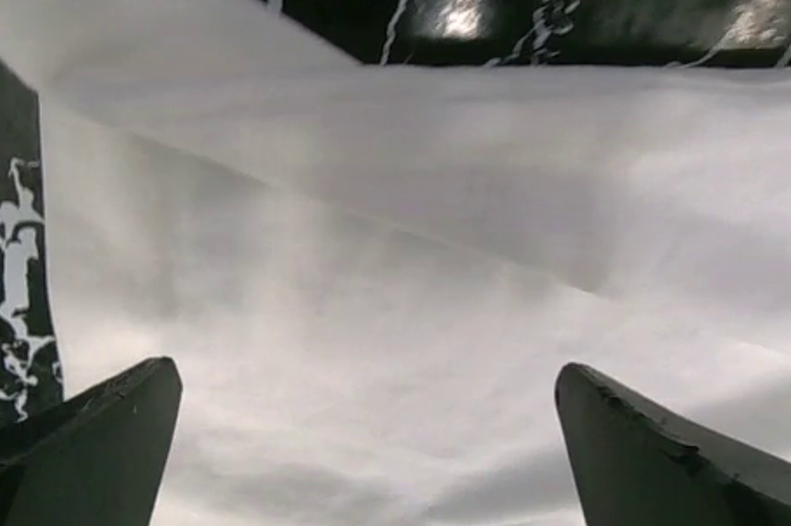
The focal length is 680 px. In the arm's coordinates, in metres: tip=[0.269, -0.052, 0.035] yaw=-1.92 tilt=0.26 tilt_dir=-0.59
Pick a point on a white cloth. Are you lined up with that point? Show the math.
White cloth: pixel (370, 256)
Going straight down, the gripper lands at: (361, 312)
Offset right in the image ≈ 0.002 m
Offset up in the image ≈ 0.017 m
Image right, in the arm's axes = (cos(yaw), sin(yaw)) = (cos(-1.92), sin(-1.92)) = (-0.342, -0.940)
Image up, in the arm's axes = (-sin(yaw), cos(yaw)) = (0.940, -0.342)
Move = offset right × image right + offset up × image up = 0.002 × (-0.342, -0.940) + 0.017 × (0.940, -0.342) = (0.015, -0.008) m
Target = tip + move = (0.269, -0.052) + (0.015, -0.008) = (0.284, -0.060) m
Distance to move = √(0.015² + (-0.008)²) = 0.017 m
Lined up (within 0.02 m)? 0.017 < 0.02, so yes
